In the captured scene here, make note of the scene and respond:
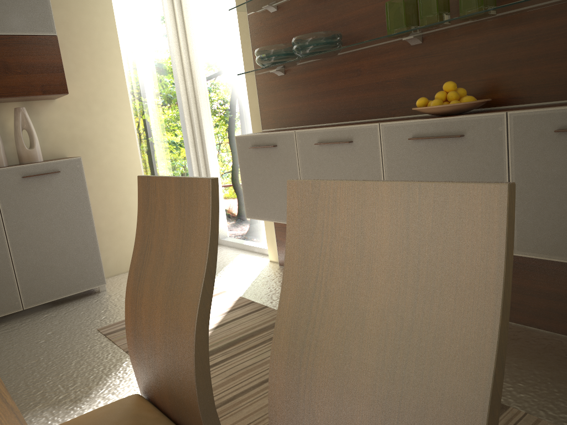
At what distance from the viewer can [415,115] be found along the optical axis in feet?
8.44

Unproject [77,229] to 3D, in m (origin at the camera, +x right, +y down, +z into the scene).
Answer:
(-1.48, 0.13, 3.53)

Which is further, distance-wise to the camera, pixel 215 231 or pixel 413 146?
pixel 413 146

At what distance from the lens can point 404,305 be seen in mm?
623

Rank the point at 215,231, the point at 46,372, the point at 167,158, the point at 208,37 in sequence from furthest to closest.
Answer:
the point at 167,158 → the point at 208,37 → the point at 46,372 → the point at 215,231

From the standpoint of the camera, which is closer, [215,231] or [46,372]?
[215,231]

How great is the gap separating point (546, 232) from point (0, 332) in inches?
124

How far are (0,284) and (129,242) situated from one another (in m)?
1.09

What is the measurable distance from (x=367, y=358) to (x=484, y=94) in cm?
196

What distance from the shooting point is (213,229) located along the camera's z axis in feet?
3.19

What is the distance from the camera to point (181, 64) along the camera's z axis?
4439mm

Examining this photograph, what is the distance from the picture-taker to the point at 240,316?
2892mm

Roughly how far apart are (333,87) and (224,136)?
155cm

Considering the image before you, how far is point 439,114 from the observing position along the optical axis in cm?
217

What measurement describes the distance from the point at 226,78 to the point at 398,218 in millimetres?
3684

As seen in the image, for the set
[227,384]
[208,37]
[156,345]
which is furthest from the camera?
[208,37]

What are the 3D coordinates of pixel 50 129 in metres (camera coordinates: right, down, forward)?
(-1.75, -0.63, 3.69)

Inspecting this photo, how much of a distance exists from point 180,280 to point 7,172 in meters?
2.74

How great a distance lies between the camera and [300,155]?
9.24ft

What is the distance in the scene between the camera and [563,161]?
1.75m

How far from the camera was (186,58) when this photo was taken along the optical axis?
4410 millimetres

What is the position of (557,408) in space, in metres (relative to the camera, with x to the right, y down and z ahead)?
(0.97, 0.69, 1.73)

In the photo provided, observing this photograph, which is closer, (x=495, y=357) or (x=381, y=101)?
(x=495, y=357)
